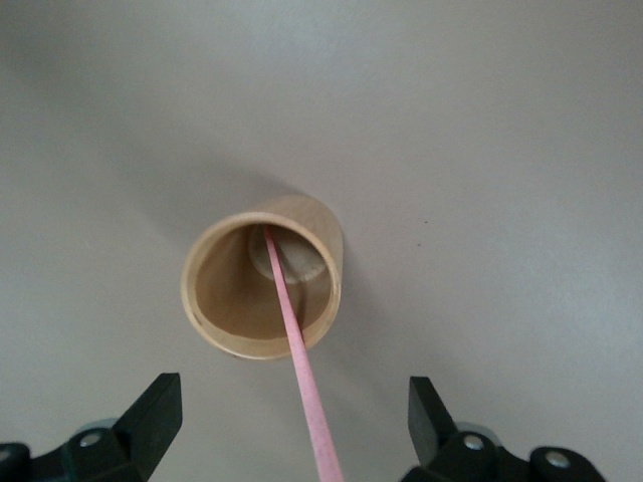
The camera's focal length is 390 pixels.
Has pixel (331, 369) got more than 16 cm of space between it and the camera?
[A] No [B] Yes
B
For this image, determine the depth of pixel (141, 267).
[A] 33 cm [B] 22 cm
A
Pixel (101, 404) closer than 60 cm to the lens?
[A] No [B] Yes
B
How far does the camera sit from pixel (592, 348)?
[A] 46 cm [B] 32 cm
B
Give the depth of pixel (113, 117) relative to the camera.
[A] 31 cm [B] 16 cm [C] 59 cm
A
